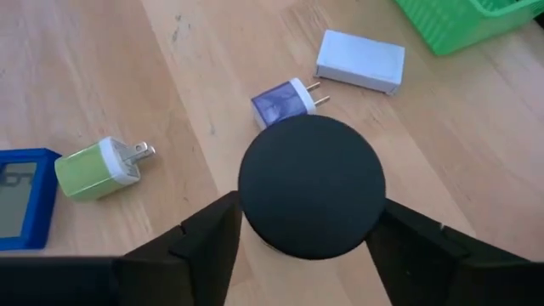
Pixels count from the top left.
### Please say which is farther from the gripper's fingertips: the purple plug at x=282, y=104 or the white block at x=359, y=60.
The white block

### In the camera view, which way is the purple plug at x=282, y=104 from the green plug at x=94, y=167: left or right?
Right

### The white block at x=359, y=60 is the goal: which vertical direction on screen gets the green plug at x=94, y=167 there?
Up

